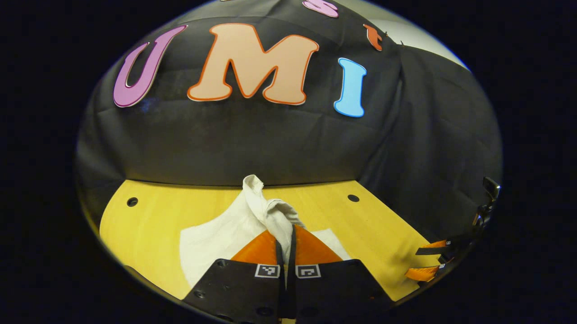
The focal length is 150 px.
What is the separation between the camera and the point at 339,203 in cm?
51.4

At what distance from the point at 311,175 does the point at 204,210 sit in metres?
0.424

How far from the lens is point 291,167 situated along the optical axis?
524mm

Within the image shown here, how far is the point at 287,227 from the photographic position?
129 millimetres

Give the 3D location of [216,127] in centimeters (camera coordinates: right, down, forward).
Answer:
(-20.5, -12.0, 35.9)

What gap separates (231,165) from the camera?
43.9 centimetres

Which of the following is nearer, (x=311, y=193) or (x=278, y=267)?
(x=278, y=267)

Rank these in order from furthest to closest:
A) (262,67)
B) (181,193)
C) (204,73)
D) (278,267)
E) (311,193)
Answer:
(311,193) > (181,193) > (262,67) > (204,73) > (278,267)

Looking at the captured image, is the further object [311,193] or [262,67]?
[311,193]

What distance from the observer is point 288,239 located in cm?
11.3

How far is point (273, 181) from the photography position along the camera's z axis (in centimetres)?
53.4

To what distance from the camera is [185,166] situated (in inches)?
14.86

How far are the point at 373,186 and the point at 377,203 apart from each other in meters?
0.238

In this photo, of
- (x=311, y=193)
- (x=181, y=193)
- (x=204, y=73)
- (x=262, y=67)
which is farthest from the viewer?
(x=311, y=193)

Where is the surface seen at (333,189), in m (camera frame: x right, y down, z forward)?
(0.197, 0.121, 0.603)

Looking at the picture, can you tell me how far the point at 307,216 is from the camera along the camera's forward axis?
42.9 cm

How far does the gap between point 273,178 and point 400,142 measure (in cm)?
70.0

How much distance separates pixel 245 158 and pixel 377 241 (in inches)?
20.95

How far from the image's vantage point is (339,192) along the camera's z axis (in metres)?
0.589

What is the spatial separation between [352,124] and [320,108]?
0.555ft

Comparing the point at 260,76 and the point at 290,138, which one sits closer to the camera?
the point at 260,76

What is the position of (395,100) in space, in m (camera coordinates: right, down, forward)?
(0.554, -0.384, 0.525)

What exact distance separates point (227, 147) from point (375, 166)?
709 mm
